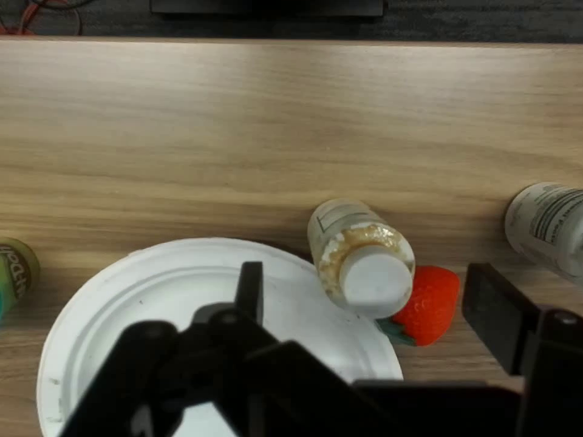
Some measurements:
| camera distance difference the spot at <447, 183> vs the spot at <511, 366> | 5.0 inches |
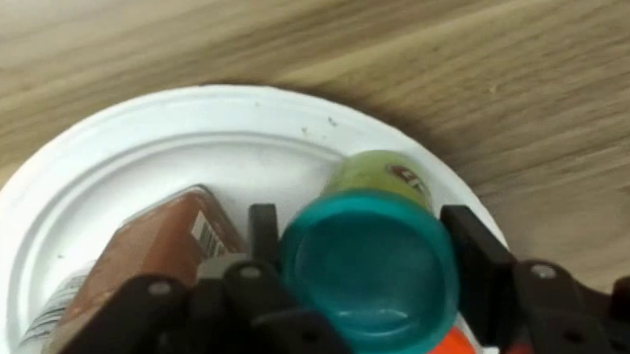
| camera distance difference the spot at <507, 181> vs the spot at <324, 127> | 1.3 inches |
